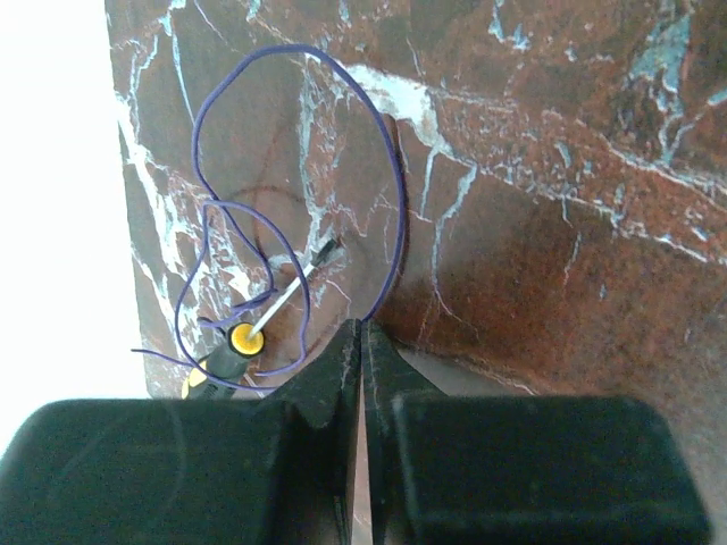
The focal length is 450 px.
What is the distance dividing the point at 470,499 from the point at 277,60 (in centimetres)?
13.8

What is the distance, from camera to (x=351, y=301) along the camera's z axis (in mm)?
154

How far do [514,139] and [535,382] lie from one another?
62mm

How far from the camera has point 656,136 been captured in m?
0.080

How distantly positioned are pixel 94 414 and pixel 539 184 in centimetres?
9.2

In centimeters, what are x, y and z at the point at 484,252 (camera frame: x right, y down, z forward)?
(3.0, -0.6, 11.3)

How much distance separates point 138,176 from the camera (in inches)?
9.11

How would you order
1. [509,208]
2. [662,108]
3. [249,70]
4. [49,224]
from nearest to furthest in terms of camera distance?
[662,108], [509,208], [249,70], [49,224]

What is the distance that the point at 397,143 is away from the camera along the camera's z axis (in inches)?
4.64

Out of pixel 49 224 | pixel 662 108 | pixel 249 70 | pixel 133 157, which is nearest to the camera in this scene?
pixel 662 108

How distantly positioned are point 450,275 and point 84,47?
0.714ft

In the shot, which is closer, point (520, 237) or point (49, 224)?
point (520, 237)

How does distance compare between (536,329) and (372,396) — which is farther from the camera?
(536,329)

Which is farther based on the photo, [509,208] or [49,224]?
[49,224]

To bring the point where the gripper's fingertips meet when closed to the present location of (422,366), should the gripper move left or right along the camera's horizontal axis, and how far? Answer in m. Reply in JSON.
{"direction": "right", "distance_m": 0.023}

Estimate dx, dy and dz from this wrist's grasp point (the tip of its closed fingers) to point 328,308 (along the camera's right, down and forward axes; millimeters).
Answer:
(-8, -6, 15)

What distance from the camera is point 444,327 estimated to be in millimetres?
130

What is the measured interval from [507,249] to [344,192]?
54 mm

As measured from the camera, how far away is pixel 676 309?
0.289 feet

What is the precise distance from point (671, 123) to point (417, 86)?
0.055 meters

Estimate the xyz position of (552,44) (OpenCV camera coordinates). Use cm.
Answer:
(3.6, -4.5, 8.6)

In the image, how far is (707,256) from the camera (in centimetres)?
8.2

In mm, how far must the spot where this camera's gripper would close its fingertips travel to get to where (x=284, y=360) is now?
62

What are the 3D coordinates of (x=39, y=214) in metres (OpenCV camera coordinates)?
(-0.189, -0.036, 0.255)

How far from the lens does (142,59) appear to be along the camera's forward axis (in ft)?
0.613

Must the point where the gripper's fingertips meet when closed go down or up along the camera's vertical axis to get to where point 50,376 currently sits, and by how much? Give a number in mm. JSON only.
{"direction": "down", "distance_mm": 57}

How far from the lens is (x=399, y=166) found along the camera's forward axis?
12.0 centimetres
